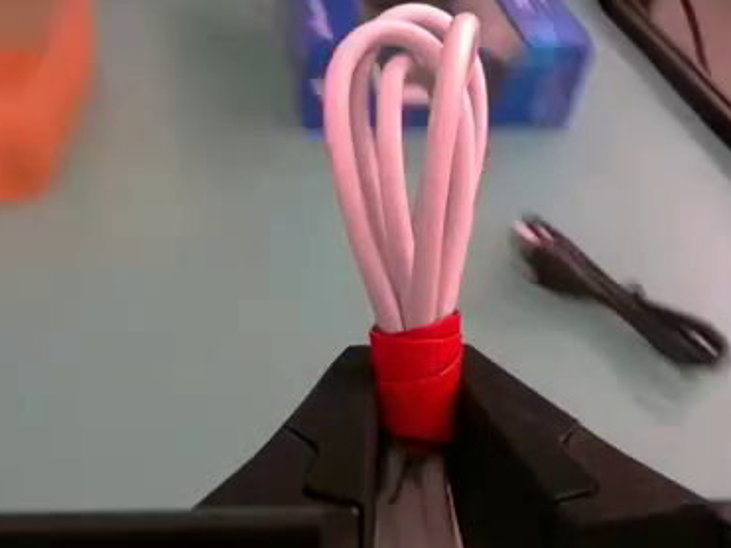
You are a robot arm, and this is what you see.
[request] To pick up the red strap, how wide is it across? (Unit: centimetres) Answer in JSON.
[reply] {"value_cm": 1}
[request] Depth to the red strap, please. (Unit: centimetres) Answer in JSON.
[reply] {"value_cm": 9}
